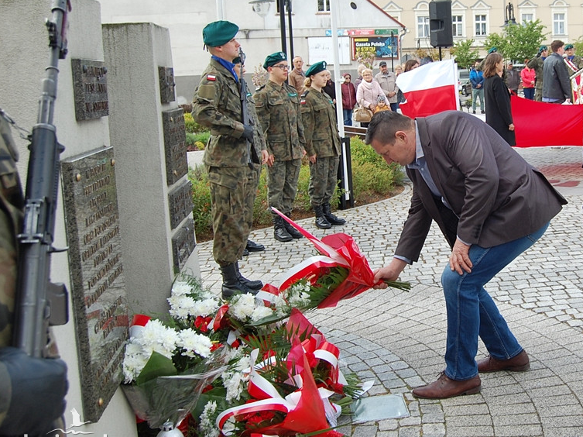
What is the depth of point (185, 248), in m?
4.508
